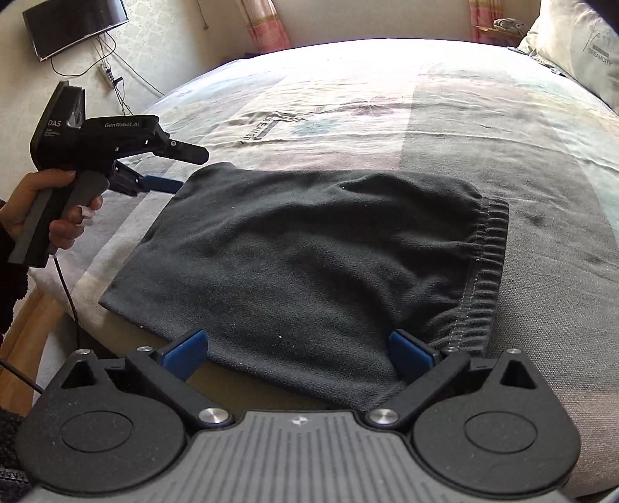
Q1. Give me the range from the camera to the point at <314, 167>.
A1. The camera sees the point at <314, 167> at a depth of 30.8cm.

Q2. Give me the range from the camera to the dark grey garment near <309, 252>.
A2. The camera sees the dark grey garment near <309, 252> at a depth of 19.5cm.

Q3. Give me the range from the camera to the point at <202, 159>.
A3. The camera sees the point at <202, 159> at a depth of 25.0cm.

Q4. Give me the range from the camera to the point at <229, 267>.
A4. The camera sees the point at <229, 267> at a depth of 20.7cm.

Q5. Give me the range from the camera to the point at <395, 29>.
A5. The camera sees the point at <395, 29> at a depth of 162.4cm.

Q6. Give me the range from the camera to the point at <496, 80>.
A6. The camera sees the point at <496, 80> at a depth of 42.0cm.

